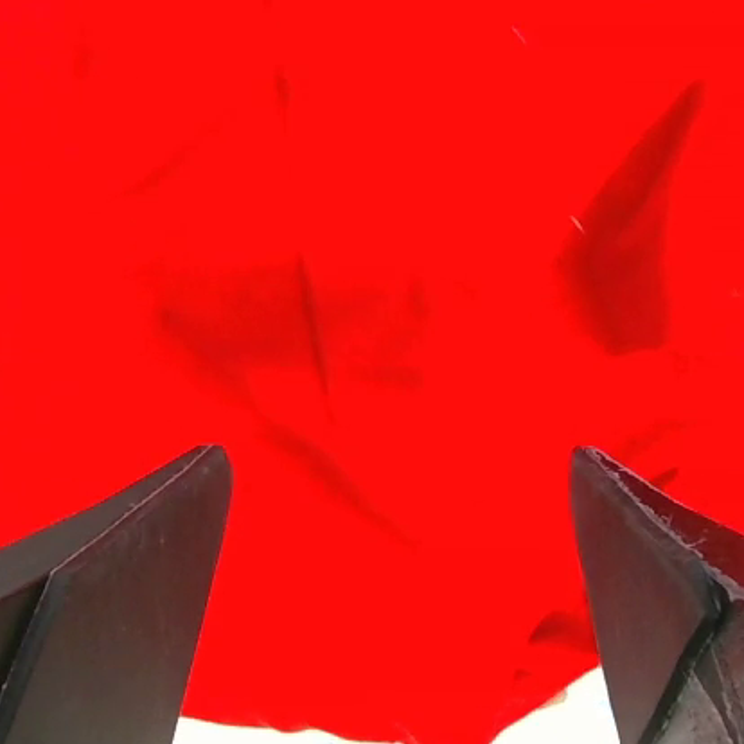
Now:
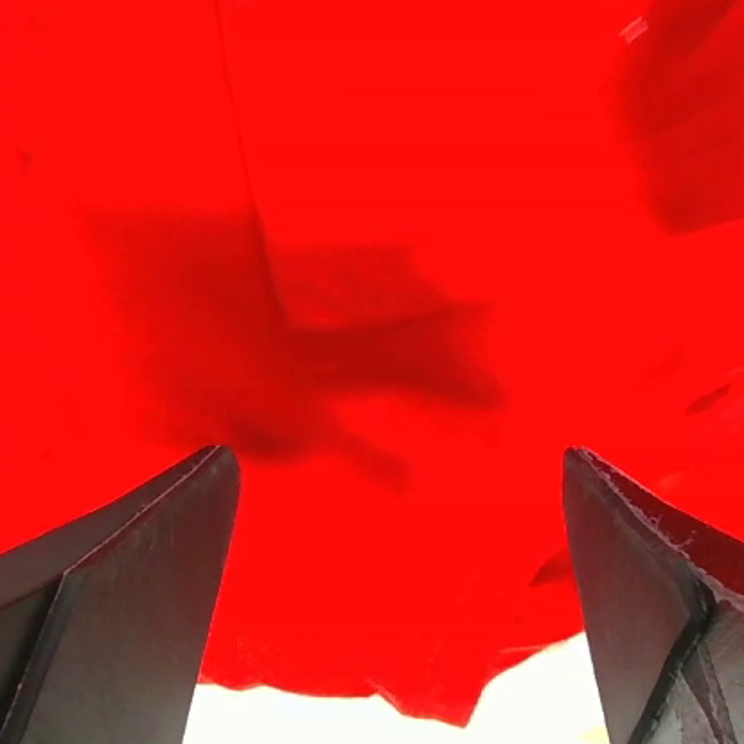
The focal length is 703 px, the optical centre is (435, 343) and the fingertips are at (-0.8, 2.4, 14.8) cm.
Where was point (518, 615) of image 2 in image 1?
[520, 669]
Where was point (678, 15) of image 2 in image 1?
[609, 208]
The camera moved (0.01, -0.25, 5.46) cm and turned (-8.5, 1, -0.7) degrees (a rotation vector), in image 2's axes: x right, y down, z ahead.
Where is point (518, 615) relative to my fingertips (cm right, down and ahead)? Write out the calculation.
In image 1: (520, 669)
Lens distortion: small
Corrected for the turn = (520, 669) rotated by (8.5, -1, 0.7) degrees = (500, 550)
Shift in y = 550 - 615 = -65 px
Pixels from centre = 550 - 343 = 207 px
Depth = (focal length * move down - pixels from centre * move ahead) / shift = (703 * (-0.25) - 207 * 5.46) / (-65) = (-175.75 - 1130.22) / (-65) = -1305.97 / (-65) = 20.1 cm
Right of the camera = (x - centre x) * depth / focal length = (518 - 435) * 20.1 / 703 = 2.4 cm
Down from the camera = (y - centre y) * depth / focal length = (615 - 343) * 20.1 / 703 = 7.8 cm
Offset = (right, down, depth) - fingertips = (2.4, 7.8, 20.1) - (-0.8, 2.4, 14.8) = (3.2, 5.4, 5.3) cm
Between the fingers? no
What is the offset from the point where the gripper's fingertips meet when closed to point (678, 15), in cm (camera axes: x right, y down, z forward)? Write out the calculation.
In image 1: (609, 208)
Lens distortion: small
Corrected for the turn = (609, 208) rotated by (8.5, -1, 0.7) degrees = (605, 99)
Shift in y = 99 - 15 = 84 px
Pixels from centre = 99 - 343 = -244 px
Depth = (focal length * move down - pixels from centre * move ahead) / shift = (703 * (-0.25) - (-244) * 5.46) / 84 = (-175.75 - (-1332.24)) / 84 = 1156.49 / 84 = 13.8 cm
Right of the camera = (x - centre x) * depth / focal length = (678 - 435) * 13.8 / 703 = 4.8 cm
Down from the camera = (y - centre y) * depth / focal length = (15 - 343) * 13.8 / 703 = -6.4 cm
Offset = (right, down, depth) - fingertips = (4.8, -6.4, 13.8) - (-0.8, 2.4, 14.8) = (5.6, -8.8, -1.0) cm
Between the fingers? no
